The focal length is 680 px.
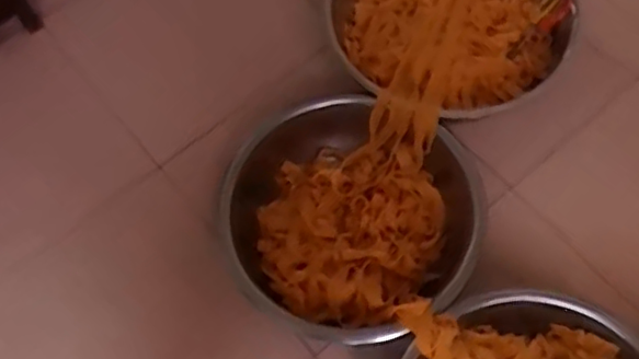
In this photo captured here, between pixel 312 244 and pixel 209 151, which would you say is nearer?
pixel 312 244

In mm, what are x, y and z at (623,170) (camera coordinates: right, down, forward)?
(663, -20, 1473)

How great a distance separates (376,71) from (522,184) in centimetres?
41.7

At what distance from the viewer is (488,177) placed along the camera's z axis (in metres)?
1.50

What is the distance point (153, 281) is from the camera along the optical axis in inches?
66.80

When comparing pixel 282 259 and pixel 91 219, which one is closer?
pixel 282 259

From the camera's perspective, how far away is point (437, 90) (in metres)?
1.49

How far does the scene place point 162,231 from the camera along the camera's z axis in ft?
5.51

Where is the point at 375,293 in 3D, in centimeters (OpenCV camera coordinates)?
(11.5, 23.5, 139.3)

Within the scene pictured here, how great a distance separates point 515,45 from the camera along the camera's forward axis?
62.67 inches

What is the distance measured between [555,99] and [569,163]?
5.77 inches

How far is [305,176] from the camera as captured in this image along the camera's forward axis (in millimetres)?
1541

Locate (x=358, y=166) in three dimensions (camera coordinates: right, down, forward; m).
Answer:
(0.088, -0.028, 1.522)

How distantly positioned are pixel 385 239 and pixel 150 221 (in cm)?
59.4

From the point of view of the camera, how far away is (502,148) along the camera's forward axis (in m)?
1.50

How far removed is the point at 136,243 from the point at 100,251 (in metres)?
0.09

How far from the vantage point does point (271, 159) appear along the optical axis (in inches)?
58.97

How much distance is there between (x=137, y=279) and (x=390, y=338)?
2.303 ft

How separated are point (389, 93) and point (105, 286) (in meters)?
0.83

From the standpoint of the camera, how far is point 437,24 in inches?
62.59
